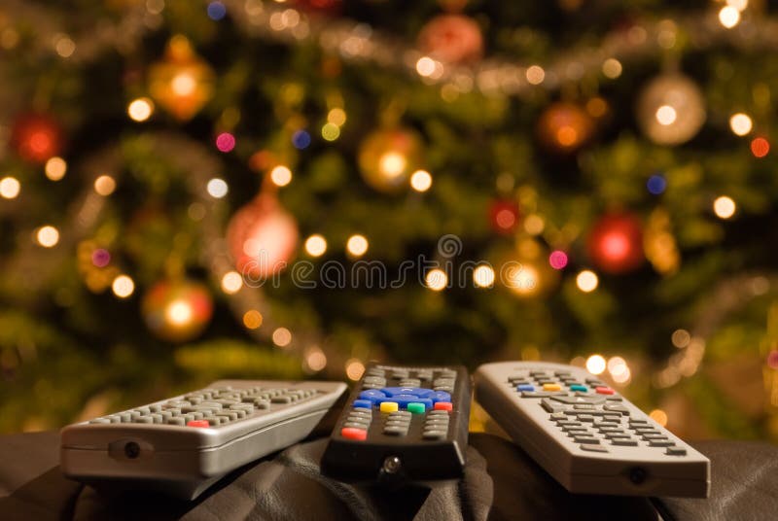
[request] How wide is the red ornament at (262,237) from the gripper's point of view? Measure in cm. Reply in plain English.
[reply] Edge to edge, the red ornament at (262,237) spans 7.0 centimeters.
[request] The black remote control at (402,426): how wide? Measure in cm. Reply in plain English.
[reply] The black remote control at (402,426) has a width of 5.0 centimeters.
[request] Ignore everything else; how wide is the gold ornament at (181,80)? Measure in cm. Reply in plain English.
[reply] In reality, the gold ornament at (181,80) is 5.6 centimeters wide.
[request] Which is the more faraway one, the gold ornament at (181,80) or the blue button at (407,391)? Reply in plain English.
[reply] Measured from the camera, the farther of the gold ornament at (181,80) and the blue button at (407,391) is the gold ornament.
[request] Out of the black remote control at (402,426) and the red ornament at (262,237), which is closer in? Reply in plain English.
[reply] Between the black remote control at (402,426) and the red ornament at (262,237), the one closer to the camera is the black remote control.
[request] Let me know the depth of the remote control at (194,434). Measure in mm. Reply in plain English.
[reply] The remote control at (194,434) appears at a camera distance of 450 millimeters.
